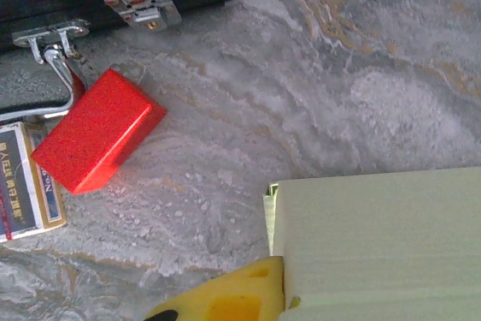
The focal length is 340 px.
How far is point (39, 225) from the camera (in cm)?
17.5
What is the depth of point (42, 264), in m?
0.193
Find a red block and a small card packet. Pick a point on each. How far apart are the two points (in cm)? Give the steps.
Red block: at (98, 142), depth ≈ 16.6 cm
Small card packet: at (26, 179), depth ≈ 17.5 cm
Offset in the image plane ≈ 4.8 cm
Depth offset = 17.5 - 16.6 = 0.9 cm
Total distance = sqrt(offset in the image plane^2 + depth offset^2) = sqrt(4.8^2 + 0.9^2) = 4.9 cm
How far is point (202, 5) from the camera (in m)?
0.179
